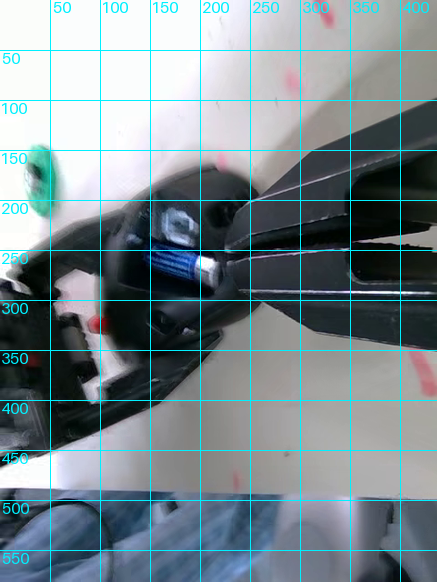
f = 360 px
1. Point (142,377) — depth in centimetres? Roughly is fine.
13cm
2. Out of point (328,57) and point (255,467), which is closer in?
point (328,57)
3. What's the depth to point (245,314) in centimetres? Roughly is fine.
13cm
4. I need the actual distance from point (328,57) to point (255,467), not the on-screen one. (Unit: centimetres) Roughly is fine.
14cm
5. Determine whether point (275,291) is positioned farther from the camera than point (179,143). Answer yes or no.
no
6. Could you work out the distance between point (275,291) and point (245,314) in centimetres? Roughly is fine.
6cm
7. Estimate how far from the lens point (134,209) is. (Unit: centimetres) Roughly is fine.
13cm
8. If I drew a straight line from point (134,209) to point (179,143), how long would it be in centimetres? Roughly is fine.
3cm
